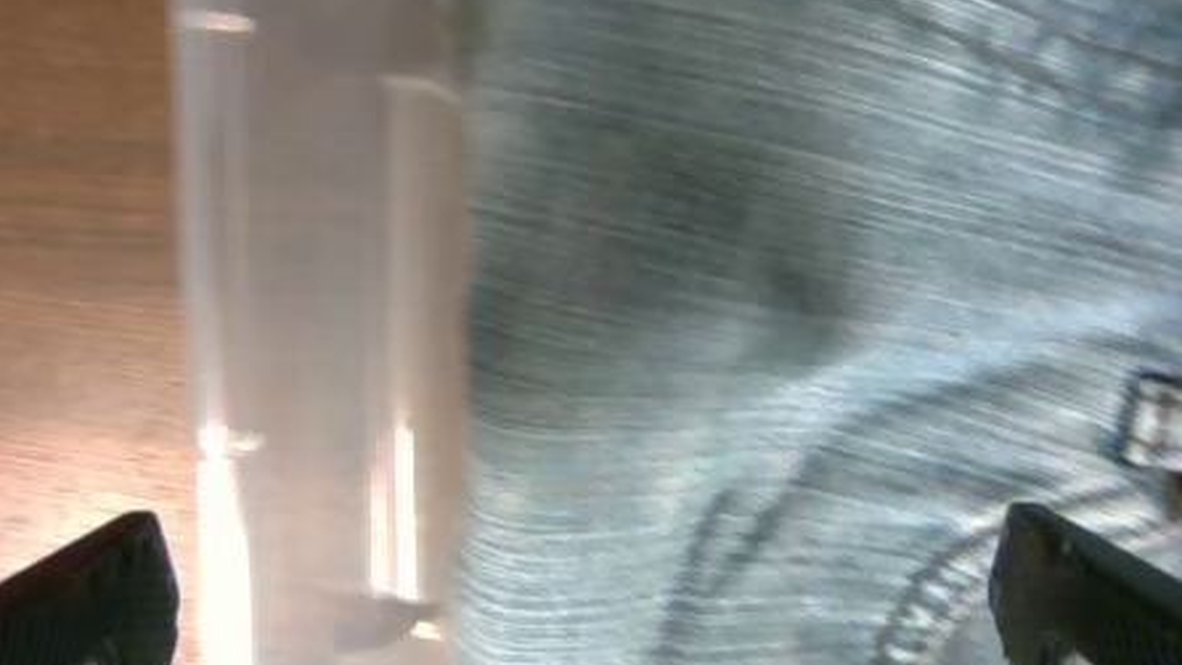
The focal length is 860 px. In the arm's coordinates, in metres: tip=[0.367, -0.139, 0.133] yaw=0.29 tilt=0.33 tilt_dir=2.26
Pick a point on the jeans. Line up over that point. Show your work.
Jeans: pixel (950, 46)
Going straight down, the gripper lands at: (654, 312)
Offset right in the picture ≈ 0.069 m
Offset up in the picture ≈ 0.066 m
Picture right, in the arm's axes = (cos(yaw), sin(yaw)) = (cos(0.29), sin(0.29)) = (0.958, 0.286)
Picture up, in the arm's axes = (-sin(yaw), cos(yaw)) = (-0.286, 0.958)
Move = offset right × picture right + offset up × picture up = 0.069 × (0.958, 0.286) + 0.066 × (-0.286, 0.958) = (0.047, 0.083) m
Target = tip + move = (0.367, -0.139) + (0.047, 0.083) = (0.414, -0.056) m
Length of the move = √(0.047² + 0.083²) = 0.095 m
Lined up already (within 0.02 m)? 0.095 ≥ 0.02, so no
